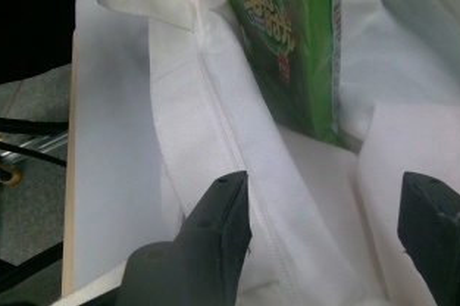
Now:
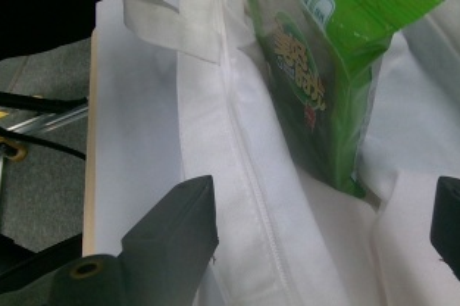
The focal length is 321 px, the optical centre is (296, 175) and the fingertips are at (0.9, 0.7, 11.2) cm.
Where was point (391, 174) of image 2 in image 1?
[368, 109]
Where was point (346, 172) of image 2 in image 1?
[325, 124]
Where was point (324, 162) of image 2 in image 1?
[301, 115]
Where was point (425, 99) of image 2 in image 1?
[401, 48]
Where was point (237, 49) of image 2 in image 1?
[209, 10]
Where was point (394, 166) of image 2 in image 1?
[370, 101]
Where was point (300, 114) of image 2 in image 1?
[275, 68]
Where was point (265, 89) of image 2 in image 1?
[240, 51]
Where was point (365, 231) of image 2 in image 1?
[347, 178]
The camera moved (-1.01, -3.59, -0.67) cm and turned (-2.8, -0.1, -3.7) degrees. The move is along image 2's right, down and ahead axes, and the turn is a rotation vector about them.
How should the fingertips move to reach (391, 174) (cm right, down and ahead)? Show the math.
Match in image 1: (368, 109)
Lens distortion: small
Without the rotation = (368, 109) rotated by (2.8, 0.1, 3.7) degrees = (374, 97)
Parallax in y = 97 - 174 = -77 px
Pixels from centre = 97 - 175 = -78 px
Depth = (focal length * move down - pixels from centre * move ahead) / parallax = (321 * (-3.59) - (-78) * (-0.67)) / (-77) = (-1152.39 - 52.26) / (-77) = -1204.65 / (-77) = 15.6 cm
Right of the camera = (x - centre x) * depth / focal length = (391 - 296) * 15.6 / 321 = 4.6 cm
Down from the camera = (y - centre y) * depth / focal length = (174 - 175) * 15.6 / 321 = 0.0 cm
From the fingertips = (right, down, depth) - fingertips = (4.6, 0.0, 15.6) - (0.9, 0.7, 11.2) = (3.7, -0.7, 4.4) cm
Between the fingers? no
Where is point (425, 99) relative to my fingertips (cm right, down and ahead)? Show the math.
Match in image 1: (401, 48)
Lens distortion: small
Without the rotation = (401, 48) rotated by (2.8, 0.1, 3.7) degrees = (412, 37)
Parallax in y = 37 - 99 = -62 px
Pixels from centre = 37 - 175 = -138 px
Depth = (focal length * move down - pixels from centre * move ahead) / parallax = (321 * (-3.59) - (-138) * (-0.67)) / (-62) = (-1152.39 - 92.46) / (-62) = -1244.85 / (-62) = 20.1 cm
Right of the camera = (x - centre x) * depth / focal length = (425 - 296) * 20.1 / 321 = 8.1 cm
Down from the camera = (y - centre y) * depth / focal length = (99 - 175) * 20.1 / 321 = -4.8 cm
From the fingertips = (right, down, depth) - fingertips = (8.1, -4.8, 20.1) - (0.9, 0.7, 11.2) = (7.2, -5.5, 8.9) cm
Between the fingers? no
